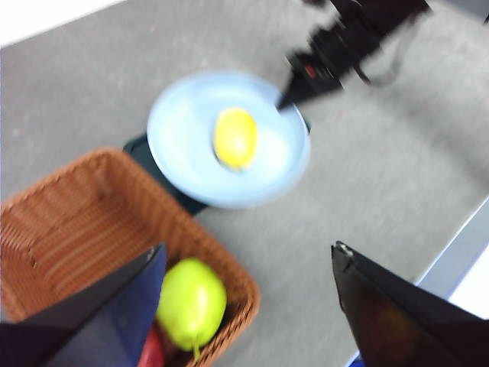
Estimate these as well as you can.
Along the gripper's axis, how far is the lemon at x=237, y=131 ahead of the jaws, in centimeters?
35.4 centimeters.

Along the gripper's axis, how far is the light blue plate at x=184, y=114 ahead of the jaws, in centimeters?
41.8 centimeters.

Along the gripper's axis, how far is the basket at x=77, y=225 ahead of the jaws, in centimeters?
29.0 centimeters.

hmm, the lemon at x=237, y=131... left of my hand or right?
Left.

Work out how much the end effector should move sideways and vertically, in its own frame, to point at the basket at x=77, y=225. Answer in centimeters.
Left: 22.4 centimeters; down: 13.8 centimeters.

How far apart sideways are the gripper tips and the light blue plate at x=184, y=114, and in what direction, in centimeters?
Left: 10.0 centimeters.

